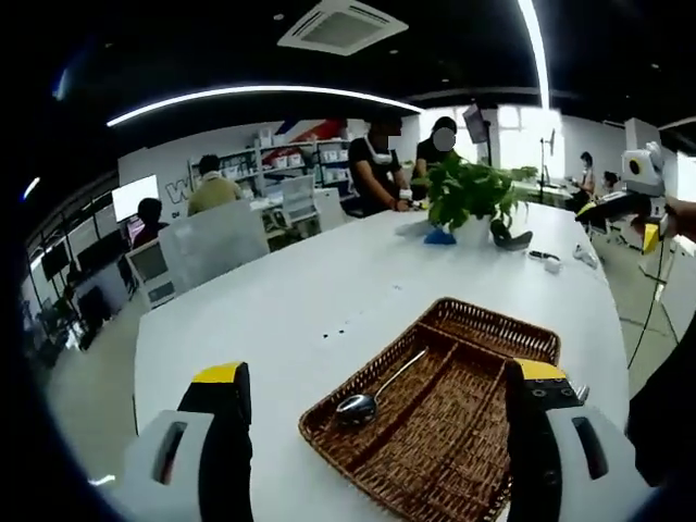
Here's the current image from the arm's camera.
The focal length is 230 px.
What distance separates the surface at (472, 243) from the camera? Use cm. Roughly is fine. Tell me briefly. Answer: The range from the camera to the surface at (472, 243) is 76 centimetres.
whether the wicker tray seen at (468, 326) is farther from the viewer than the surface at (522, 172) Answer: No
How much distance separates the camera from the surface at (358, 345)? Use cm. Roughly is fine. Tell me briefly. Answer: From where the picture was taken, the surface at (358, 345) is about 41 centimetres away.
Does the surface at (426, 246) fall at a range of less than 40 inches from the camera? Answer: Yes
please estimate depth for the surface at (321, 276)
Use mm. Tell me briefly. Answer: The range from the camera to the surface at (321, 276) is 672 millimetres.
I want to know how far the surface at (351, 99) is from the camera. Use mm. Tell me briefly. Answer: The z-distance from the camera to the surface at (351, 99) is 4436 millimetres.
